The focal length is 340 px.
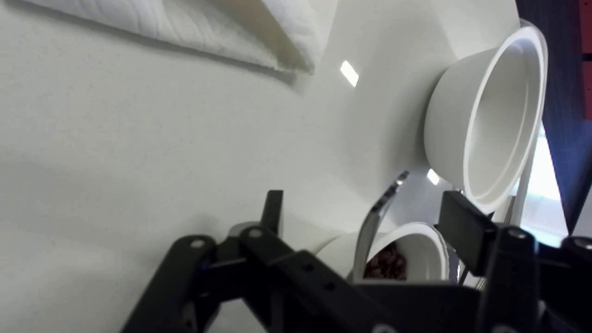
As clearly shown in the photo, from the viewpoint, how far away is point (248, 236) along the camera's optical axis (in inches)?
4.57

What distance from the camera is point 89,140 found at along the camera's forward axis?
0.449 feet

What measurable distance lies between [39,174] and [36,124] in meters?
0.02

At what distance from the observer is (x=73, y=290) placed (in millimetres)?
147

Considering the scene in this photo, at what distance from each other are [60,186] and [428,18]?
0.882 ft

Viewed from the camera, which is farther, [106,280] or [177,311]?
[106,280]

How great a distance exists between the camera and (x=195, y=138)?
166 mm

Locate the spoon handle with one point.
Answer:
(370, 226)

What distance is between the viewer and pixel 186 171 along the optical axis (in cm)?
16.7

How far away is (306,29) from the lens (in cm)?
16.6

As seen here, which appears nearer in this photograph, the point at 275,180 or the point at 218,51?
the point at 218,51

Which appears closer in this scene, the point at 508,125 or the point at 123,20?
the point at 123,20

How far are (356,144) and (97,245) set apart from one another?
171 millimetres

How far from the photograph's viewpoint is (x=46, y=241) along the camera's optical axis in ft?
0.45

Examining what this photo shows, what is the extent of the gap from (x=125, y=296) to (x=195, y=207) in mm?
52

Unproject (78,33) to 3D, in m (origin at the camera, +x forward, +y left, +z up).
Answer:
(0.126, 0.082, 0.050)

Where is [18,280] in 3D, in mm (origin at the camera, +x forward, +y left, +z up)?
(133, 110, -44)

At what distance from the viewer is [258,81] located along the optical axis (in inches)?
7.12
